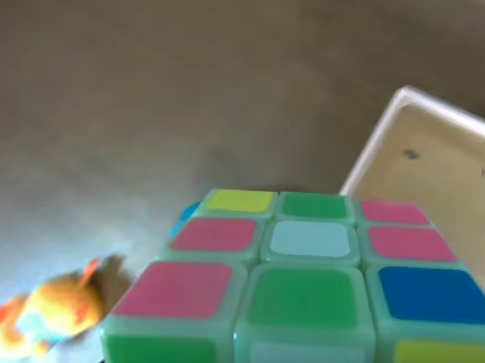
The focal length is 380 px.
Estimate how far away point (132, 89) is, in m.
0.343
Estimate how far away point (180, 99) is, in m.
0.324
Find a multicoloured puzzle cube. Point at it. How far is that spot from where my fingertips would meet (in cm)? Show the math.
Where the fingertips would meet: pixel (291, 324), depth ≈ 9.5 cm
Multicoloured puzzle cube: pixel (309, 328), depth ≈ 5.6 cm
Ahead = object depth - fingertip depth = 5.6 - 9.5 = -3.9 cm
Right of the fingertips ≈ 0.3 cm
Down from the fingertips ≈ -1.4 cm
Distance = √(ahead² + right² + down²) = √((-3.9)² + 0.3² + (-1.4)²) = 4.2 cm
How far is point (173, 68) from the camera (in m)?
0.327
